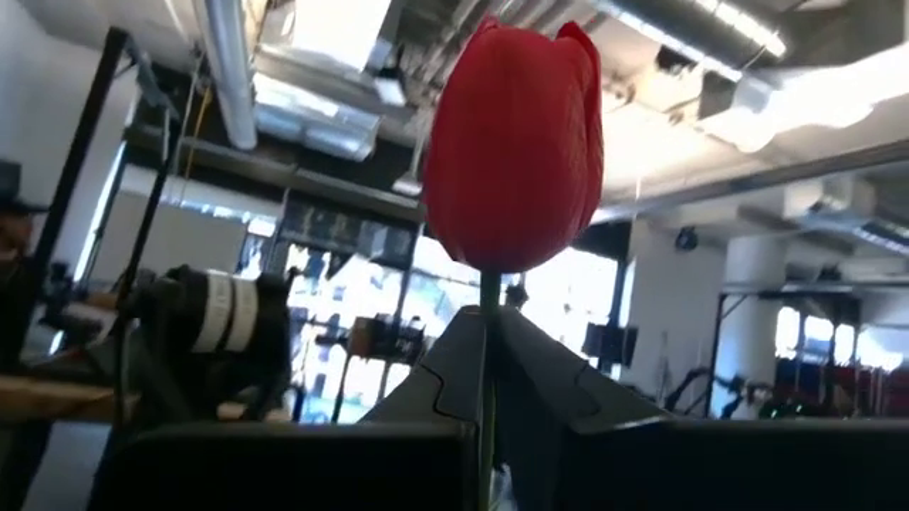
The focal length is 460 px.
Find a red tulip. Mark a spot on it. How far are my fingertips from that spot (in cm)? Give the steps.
Where the fingertips would meet: pixel (497, 329), depth ~ 10.9 cm
Red tulip: pixel (513, 172), depth ~ 9.2 cm
Forward = object depth - fingertip depth = 9.2 - 10.9 = -1.7 cm
Right of the fingertips ~ 0.2 cm
Down from the fingertips ~ -3.4 cm
Total distance = sqrt(forward**2 + right**2 + down**2) = sqrt((-1.7)**2 + 0.2**2 + (-3.4)**2) = 3.8 cm
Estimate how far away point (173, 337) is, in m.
0.27
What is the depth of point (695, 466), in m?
0.04
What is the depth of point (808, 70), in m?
2.06
